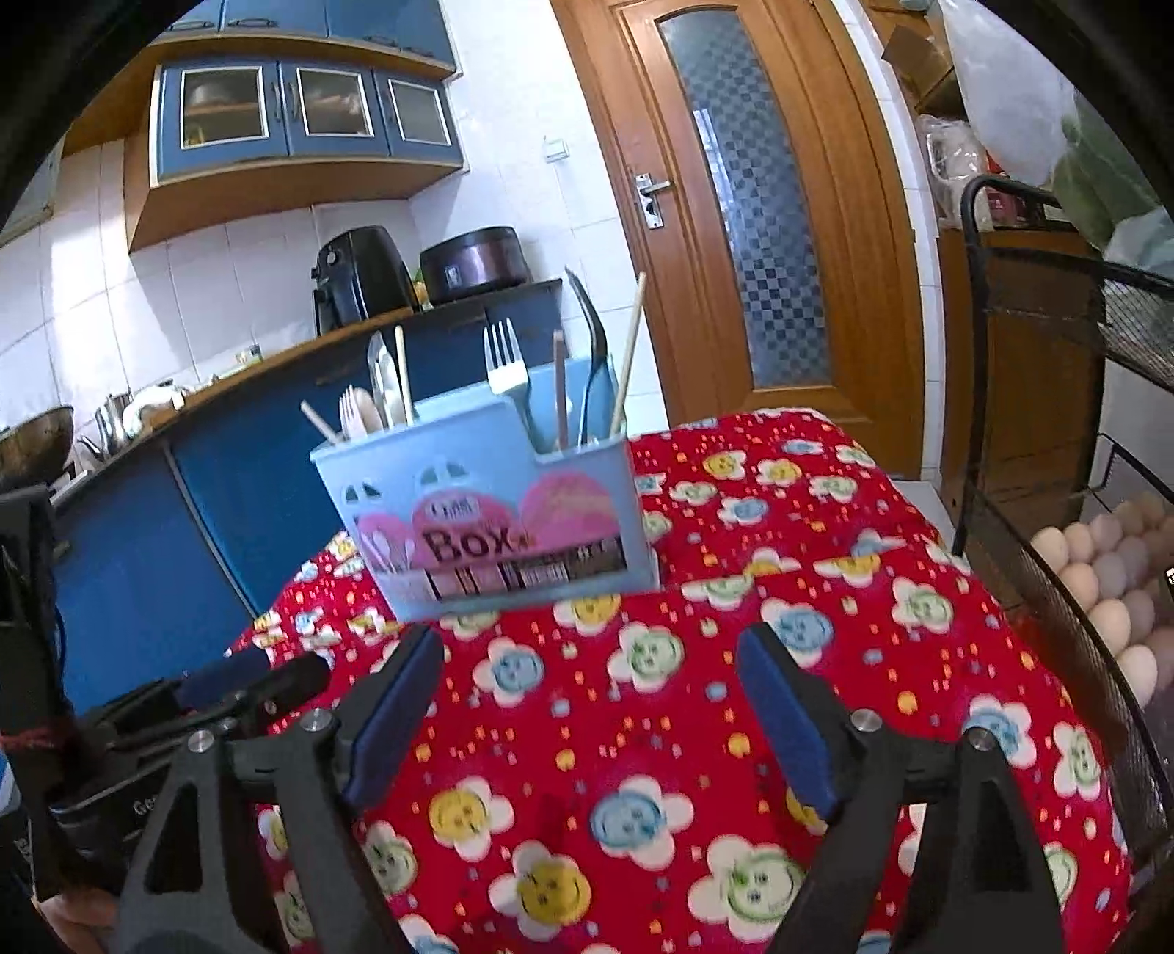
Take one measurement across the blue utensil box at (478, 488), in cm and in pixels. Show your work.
Physical size ≈ 14.3 cm
Edge pixels: (456, 391), (506, 608)
Size in pixels = sqrt((506 - 456)^2 + (608 - 391)^2) = 223 px
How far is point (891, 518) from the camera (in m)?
0.256
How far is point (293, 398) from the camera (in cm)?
61.5
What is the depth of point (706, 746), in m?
0.162
